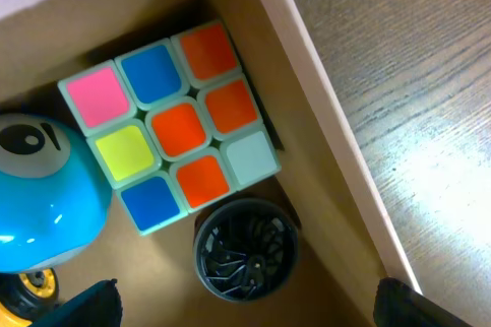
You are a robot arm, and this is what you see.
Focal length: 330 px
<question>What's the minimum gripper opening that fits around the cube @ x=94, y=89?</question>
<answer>approximately 2 cm</answer>
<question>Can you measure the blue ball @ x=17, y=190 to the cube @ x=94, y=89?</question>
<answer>approximately 4 cm</answer>
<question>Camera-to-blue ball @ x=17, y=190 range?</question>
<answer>approximately 10 cm</answer>
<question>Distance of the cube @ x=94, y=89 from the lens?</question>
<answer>approximately 10 cm</answer>
